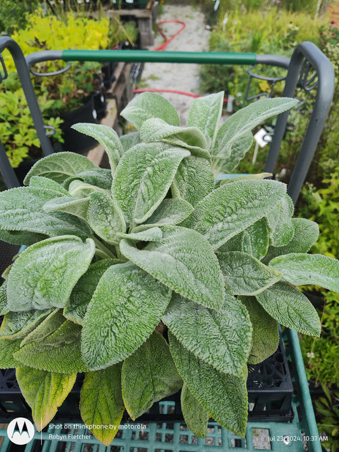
* **the gray metal post located at (315, 116) or the large velvety leaf located at (121, 315) in front:** the large velvety leaf
* **camera depth of the spot at (166, 373):** 30 inches
* **distance camera to the spot at (207, 256):** 27 inches
* **the spot at (63, 365) distance from viewpoint:** 29 inches
* **depth at the black plastic crate located at (270, 389):** 31 inches
* **the spot at (249, 244) camera range:** 30 inches
